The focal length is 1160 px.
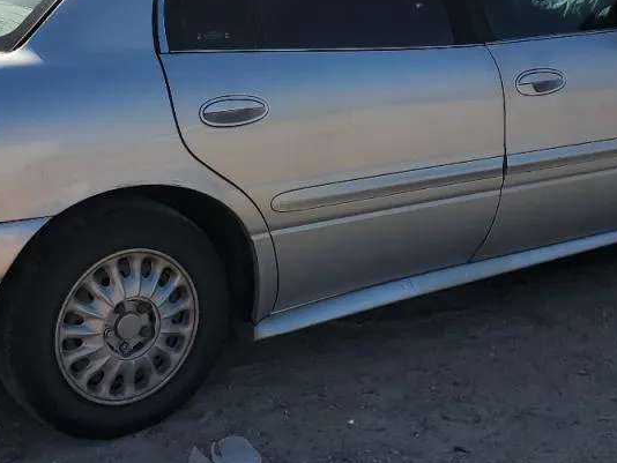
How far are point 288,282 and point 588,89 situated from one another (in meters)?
1.34

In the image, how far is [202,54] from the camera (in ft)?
10.8

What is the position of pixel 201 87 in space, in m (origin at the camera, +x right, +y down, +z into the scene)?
(-0.30, -0.41, 3.25)

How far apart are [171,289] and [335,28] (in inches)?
38.3

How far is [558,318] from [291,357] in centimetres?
104

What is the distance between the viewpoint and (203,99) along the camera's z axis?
10.7ft

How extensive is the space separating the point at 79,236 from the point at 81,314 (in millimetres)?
238

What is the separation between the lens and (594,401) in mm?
3754

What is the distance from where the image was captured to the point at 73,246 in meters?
3.08

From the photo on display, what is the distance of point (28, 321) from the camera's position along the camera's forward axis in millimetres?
3064

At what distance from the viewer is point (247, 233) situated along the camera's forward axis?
3434 mm

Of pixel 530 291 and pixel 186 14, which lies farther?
pixel 530 291

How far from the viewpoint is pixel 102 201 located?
3142 mm

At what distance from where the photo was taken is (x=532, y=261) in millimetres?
4215

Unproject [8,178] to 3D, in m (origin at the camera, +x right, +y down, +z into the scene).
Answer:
(-0.77, -0.14, 2.92)

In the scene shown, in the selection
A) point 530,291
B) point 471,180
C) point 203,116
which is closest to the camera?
point 203,116

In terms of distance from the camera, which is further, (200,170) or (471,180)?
(471,180)

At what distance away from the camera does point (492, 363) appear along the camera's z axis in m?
3.99

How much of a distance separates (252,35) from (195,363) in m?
1.00

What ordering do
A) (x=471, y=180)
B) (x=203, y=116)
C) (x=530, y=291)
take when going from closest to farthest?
(x=203, y=116) → (x=471, y=180) → (x=530, y=291)

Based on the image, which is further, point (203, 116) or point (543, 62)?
point (543, 62)

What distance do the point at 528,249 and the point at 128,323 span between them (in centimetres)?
162

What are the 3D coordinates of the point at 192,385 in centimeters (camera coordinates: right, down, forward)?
(-35, 46, 349)
